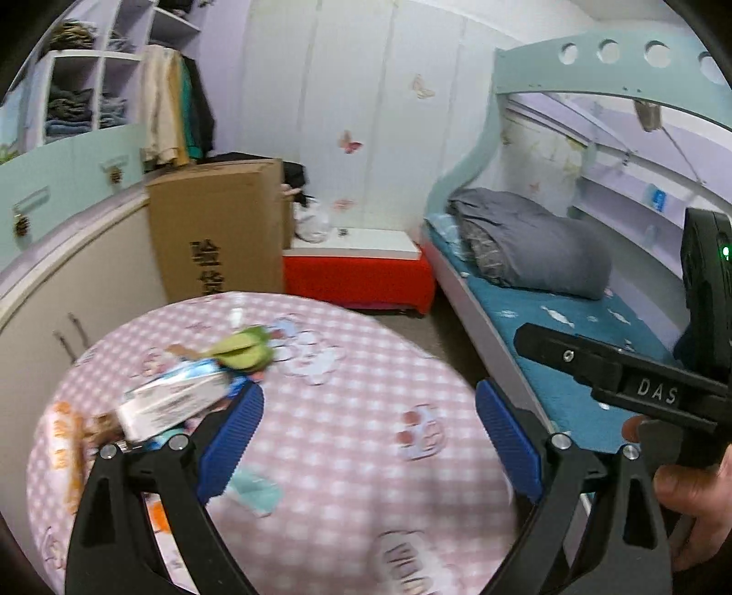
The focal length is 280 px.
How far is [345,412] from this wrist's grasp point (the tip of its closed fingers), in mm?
158

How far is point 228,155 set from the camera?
110.8 cm

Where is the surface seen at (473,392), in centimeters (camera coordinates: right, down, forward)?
(12.4, 10.3, 30.5)

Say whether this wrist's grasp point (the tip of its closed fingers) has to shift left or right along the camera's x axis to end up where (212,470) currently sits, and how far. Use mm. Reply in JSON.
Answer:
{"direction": "left", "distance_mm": 45}

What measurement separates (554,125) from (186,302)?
204.8 cm

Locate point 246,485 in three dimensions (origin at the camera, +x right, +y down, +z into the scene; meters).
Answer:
(-0.104, 0.153, 0.189)

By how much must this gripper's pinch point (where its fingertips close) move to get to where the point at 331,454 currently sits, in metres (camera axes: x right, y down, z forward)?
(-0.033, 0.100, 0.098)

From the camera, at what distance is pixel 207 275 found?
888 millimetres

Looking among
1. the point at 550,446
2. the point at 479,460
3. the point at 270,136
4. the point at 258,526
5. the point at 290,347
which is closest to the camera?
the point at 550,446

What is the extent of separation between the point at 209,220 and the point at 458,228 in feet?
3.81

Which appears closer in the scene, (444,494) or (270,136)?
(444,494)

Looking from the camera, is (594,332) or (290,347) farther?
(594,332)

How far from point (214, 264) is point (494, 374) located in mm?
1044

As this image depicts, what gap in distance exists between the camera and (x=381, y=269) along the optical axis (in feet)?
4.49

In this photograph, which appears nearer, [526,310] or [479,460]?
[479,460]

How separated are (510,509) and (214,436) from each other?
0.840 ft

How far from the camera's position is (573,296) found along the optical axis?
3.817ft

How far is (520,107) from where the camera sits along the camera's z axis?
116.9 centimetres

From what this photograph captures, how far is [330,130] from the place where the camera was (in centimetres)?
125.6

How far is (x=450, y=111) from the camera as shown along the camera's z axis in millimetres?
1234

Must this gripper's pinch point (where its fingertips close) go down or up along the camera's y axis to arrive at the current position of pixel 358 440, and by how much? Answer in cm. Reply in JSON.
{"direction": "down", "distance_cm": 9.2}

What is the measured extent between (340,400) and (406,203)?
57.50 inches

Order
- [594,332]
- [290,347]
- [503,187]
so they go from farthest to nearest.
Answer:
1. [503,187]
2. [594,332]
3. [290,347]

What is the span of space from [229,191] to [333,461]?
0.81 metres

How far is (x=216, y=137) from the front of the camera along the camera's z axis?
1093 millimetres

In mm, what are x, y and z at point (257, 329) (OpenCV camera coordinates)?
(-139, 30, 334)

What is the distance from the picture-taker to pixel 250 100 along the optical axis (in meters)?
1.07
